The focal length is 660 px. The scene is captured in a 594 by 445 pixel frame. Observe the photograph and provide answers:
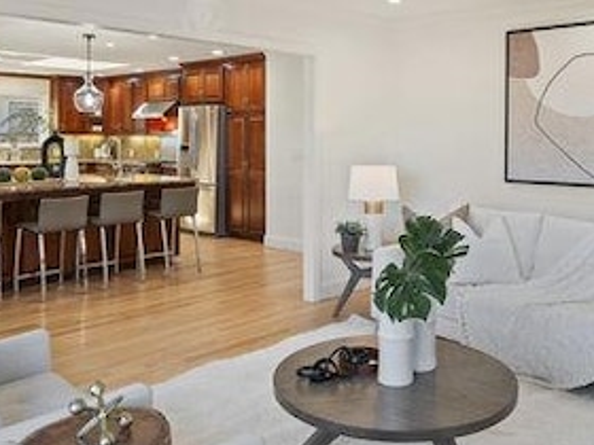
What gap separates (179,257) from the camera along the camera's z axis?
7617mm

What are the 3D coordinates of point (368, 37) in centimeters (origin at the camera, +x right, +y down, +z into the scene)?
(64, -166, 573)

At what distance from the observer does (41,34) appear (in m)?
6.89

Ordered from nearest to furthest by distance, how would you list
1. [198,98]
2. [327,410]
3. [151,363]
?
[327,410] → [151,363] → [198,98]

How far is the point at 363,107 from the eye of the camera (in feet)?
18.9

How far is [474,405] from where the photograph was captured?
2471 mm

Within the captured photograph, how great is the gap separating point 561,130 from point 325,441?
3.14 m

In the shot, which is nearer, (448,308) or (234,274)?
(448,308)

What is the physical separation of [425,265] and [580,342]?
1487 mm

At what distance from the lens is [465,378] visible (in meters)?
2.73

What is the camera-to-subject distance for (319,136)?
5446 mm

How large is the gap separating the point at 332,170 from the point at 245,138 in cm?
322

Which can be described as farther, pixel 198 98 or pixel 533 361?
pixel 198 98

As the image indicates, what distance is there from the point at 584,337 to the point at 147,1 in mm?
3297

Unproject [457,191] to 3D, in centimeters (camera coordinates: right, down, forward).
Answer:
(137, -27, 557)

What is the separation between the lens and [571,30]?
183 inches

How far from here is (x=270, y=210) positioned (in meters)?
8.30

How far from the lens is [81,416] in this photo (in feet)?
7.14

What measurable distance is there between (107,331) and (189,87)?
522 centimetres

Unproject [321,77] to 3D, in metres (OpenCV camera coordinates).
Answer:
(0.21, -1.21, 5.39)

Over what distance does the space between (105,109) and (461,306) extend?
852 cm

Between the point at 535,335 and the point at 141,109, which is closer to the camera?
the point at 535,335

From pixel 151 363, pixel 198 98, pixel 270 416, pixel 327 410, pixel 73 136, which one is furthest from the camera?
pixel 73 136
